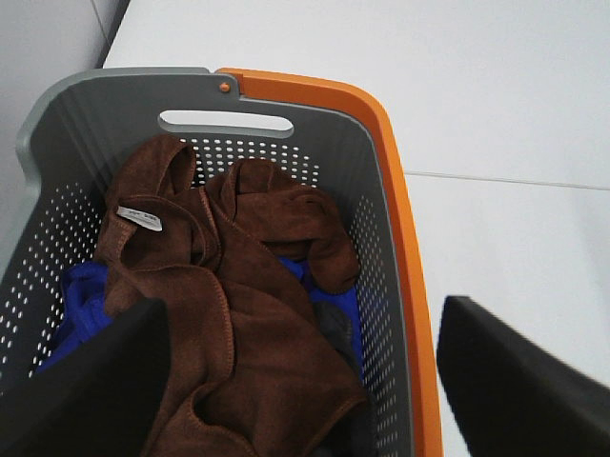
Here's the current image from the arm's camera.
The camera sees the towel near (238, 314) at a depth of 14.0 in.
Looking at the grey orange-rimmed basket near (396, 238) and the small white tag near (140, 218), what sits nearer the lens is the grey orange-rimmed basket.
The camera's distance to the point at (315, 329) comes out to 13.9 in.
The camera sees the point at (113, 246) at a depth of 13.0 in.
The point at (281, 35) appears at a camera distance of 27.6 in.
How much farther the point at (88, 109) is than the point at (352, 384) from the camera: 2.3 in.
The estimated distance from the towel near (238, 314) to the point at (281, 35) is 19.0 in.
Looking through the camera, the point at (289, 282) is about 15.8 in away.
